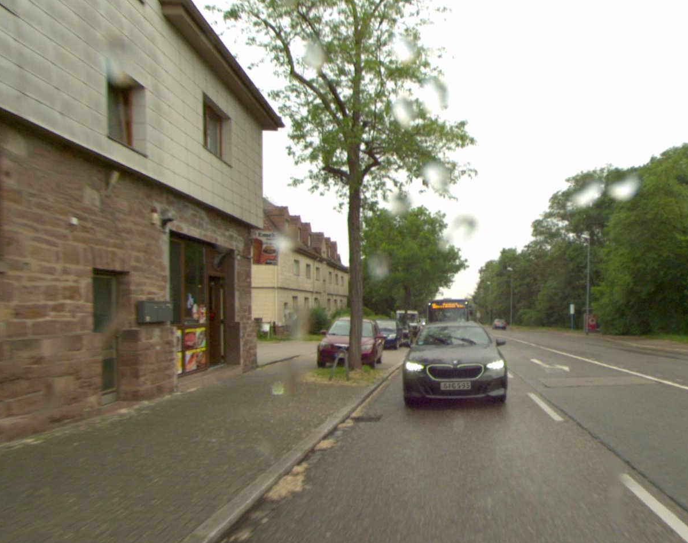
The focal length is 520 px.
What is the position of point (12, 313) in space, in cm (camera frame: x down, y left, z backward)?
(53, 360, -679)

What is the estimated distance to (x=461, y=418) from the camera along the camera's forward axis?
8.31 m

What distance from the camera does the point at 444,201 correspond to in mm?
11352

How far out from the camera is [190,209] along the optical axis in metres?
11.2

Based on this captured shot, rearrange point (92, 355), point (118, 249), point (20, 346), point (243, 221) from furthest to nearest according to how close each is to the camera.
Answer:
point (243, 221), point (118, 249), point (92, 355), point (20, 346)

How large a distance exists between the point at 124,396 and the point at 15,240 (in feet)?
10.0

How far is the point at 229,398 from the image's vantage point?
10523 millimetres

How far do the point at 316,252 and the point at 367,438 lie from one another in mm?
37679

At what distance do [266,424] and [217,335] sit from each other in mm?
5684

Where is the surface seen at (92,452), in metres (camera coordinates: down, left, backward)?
(2.11, 2.77, -6.52)

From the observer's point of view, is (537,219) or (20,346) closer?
(20,346)

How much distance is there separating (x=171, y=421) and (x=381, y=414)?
10.9 feet

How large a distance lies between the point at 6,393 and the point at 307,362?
12.0m

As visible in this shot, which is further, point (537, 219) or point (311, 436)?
point (537, 219)

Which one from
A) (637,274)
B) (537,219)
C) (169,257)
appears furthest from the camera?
(537,219)

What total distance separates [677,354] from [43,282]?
73.7 ft

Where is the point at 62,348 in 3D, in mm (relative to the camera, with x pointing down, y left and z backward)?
(1023, 3394, -7372)

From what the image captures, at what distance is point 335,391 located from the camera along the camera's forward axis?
36.9 ft

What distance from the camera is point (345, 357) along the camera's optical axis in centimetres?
1445

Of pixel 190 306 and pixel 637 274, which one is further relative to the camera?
pixel 637 274

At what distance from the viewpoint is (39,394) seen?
6.98 meters

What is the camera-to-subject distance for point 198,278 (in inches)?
561

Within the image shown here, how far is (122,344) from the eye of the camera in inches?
353
